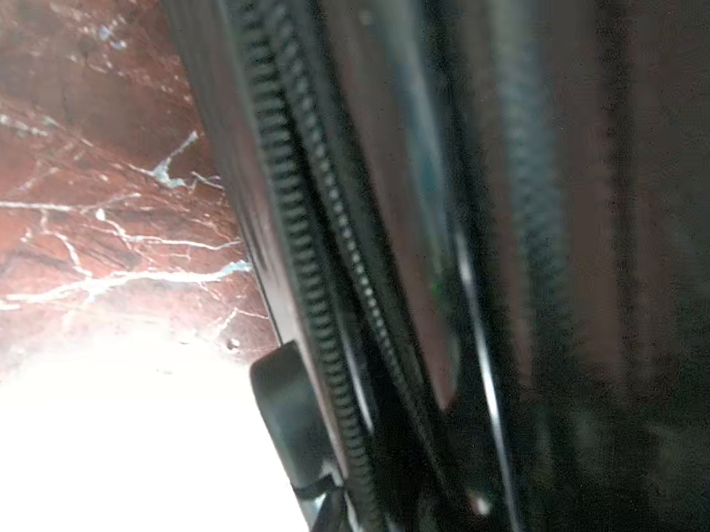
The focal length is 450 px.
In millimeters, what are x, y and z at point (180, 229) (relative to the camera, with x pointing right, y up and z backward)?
(-62, 13, -166)

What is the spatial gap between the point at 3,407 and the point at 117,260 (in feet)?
0.178

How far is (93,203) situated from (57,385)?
0.192 ft

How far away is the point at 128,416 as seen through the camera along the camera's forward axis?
0.170m

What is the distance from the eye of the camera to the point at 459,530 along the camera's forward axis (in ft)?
0.257

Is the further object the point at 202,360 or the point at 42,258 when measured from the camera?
the point at 202,360

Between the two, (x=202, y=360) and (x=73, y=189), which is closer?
(x=73, y=189)

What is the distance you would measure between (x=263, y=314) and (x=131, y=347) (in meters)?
0.048

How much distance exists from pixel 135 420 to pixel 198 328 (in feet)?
0.123

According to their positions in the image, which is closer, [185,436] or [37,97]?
[37,97]

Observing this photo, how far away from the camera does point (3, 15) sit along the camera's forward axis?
13.3cm

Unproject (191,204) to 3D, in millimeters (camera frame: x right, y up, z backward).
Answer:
(-59, 21, -166)

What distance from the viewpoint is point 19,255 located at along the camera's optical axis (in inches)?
5.73

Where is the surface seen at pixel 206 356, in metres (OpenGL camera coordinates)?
(-0.057, -0.033, -0.179)

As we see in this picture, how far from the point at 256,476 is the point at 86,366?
0.082 meters

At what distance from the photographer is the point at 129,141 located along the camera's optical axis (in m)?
0.153

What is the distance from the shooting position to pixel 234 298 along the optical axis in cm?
18.0

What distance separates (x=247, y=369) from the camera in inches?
7.39

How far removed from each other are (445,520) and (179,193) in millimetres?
132

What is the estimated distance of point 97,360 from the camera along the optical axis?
0.529ft

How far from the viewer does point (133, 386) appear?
0.554 ft
